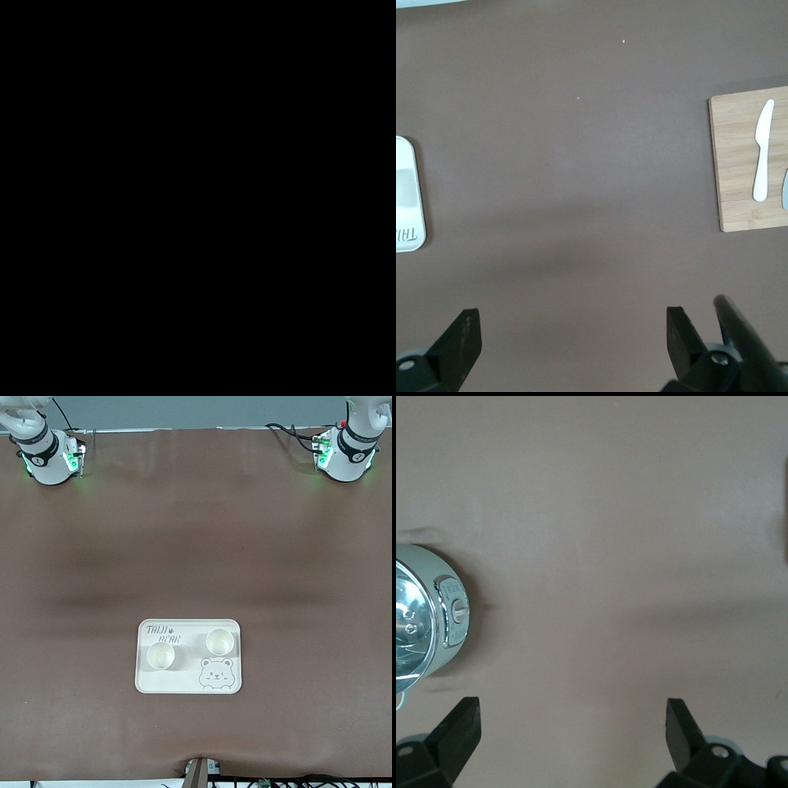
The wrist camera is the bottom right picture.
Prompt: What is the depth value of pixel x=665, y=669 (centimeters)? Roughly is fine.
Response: I'd estimate 62 cm.

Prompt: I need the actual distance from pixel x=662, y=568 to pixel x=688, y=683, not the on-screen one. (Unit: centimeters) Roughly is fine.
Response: roughly 23 cm

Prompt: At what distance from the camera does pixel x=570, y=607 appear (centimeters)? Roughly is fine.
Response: Approximately 61 cm.

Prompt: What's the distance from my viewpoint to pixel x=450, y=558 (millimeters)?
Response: Maybe 600 mm.

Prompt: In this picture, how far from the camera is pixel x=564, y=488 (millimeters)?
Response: Around 577 mm.

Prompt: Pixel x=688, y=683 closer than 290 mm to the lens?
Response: No

